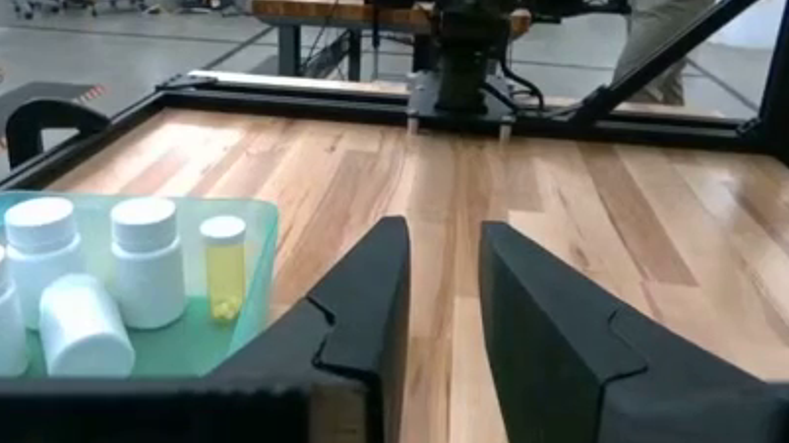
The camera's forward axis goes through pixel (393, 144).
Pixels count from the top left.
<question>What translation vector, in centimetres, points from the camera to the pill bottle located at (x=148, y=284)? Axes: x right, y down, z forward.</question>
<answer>-14.2, 8.2, 37.0</answer>
